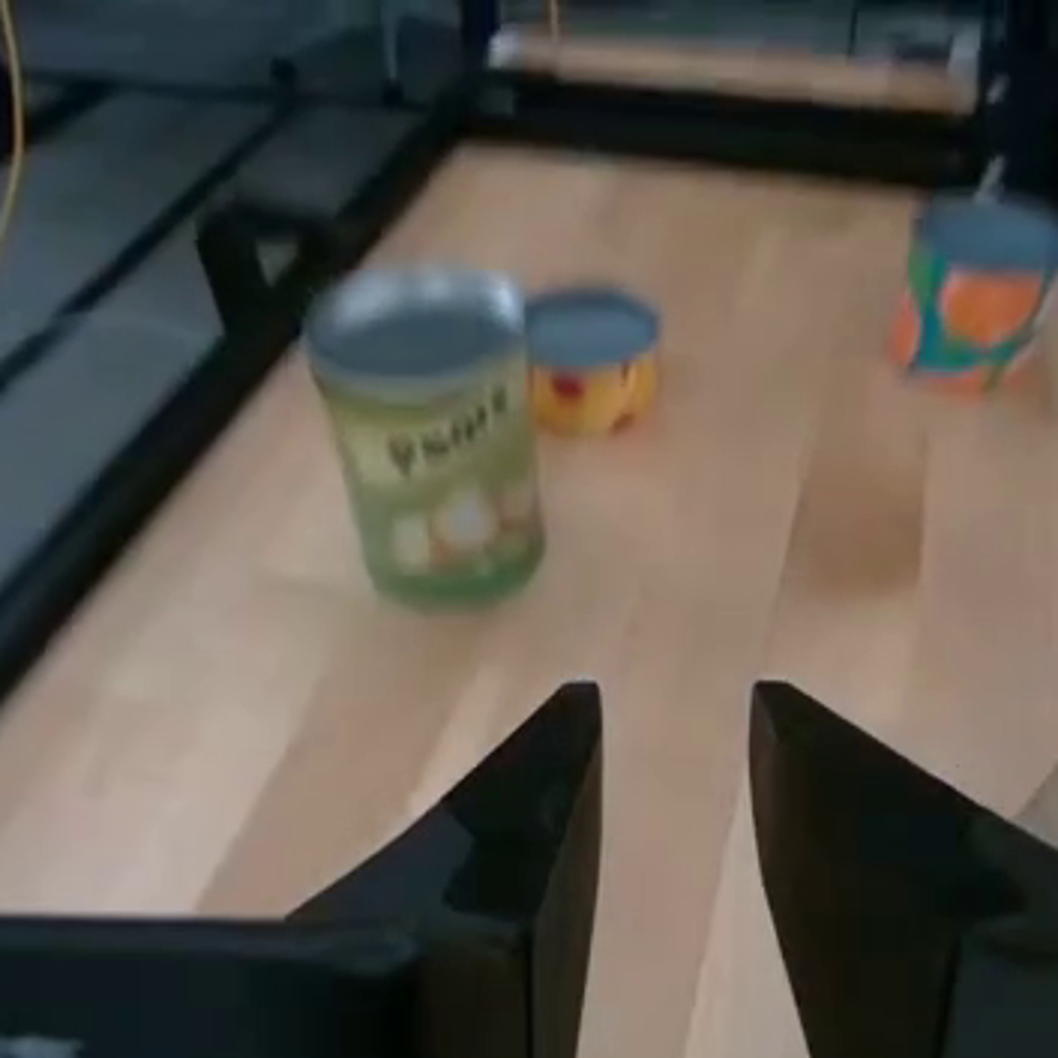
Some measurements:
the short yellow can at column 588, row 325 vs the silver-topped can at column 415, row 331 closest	silver-topped can
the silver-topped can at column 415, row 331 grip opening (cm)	6.0
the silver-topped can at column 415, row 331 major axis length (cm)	11.1
